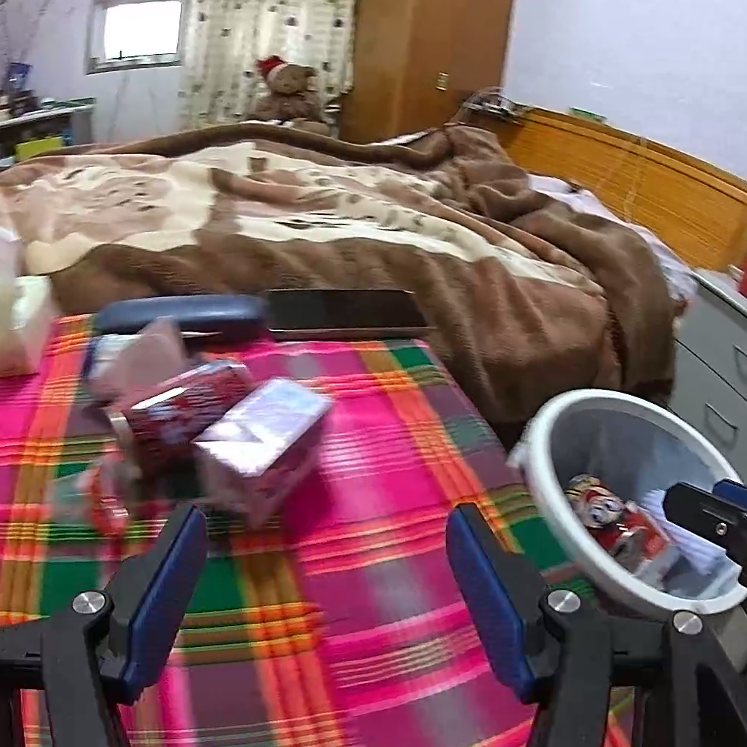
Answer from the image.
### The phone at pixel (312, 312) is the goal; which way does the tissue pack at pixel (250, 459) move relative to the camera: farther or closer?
farther

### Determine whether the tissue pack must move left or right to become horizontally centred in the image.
right

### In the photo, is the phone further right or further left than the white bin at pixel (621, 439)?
left

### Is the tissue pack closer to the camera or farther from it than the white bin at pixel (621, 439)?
closer

